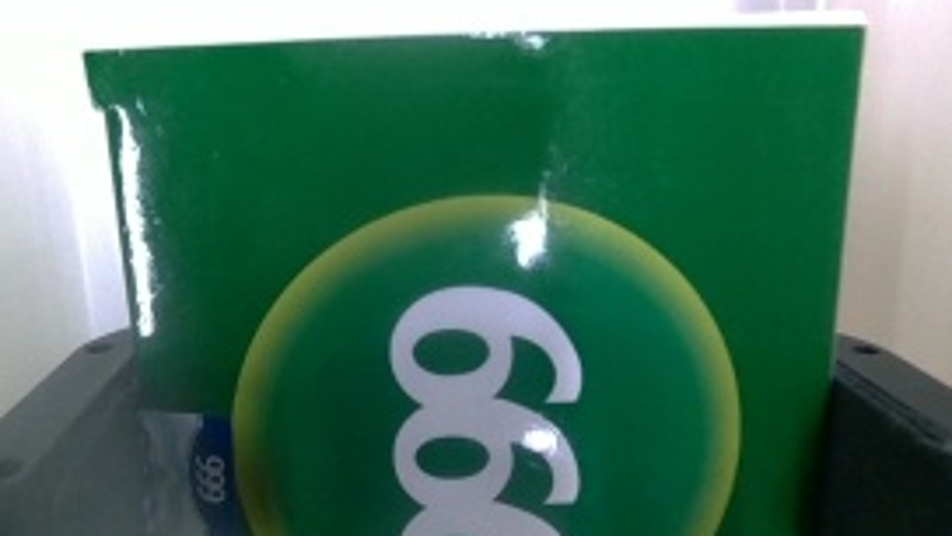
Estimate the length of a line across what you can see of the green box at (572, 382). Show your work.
Actual size ≈ 6.5 cm
Opposite edges: (147, 391), (826, 378)
Size in pixels = √((826 − 147)² + (391 − 378)²) = 679 px
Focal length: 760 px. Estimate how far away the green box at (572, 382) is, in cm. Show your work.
Distance from the camera = focal length × actual size ÷ size in pixels = 760 × 6.5 ÷ 679 = 7.3 cm
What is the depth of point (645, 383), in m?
0.069
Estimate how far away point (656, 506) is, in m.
0.072
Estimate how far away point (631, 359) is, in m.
0.068
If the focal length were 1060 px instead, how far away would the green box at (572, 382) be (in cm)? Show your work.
Distance from the camera = focal length × actual size ÷ size in pixels = 1060 × 6.5 ÷ 679 = 10.1 cm
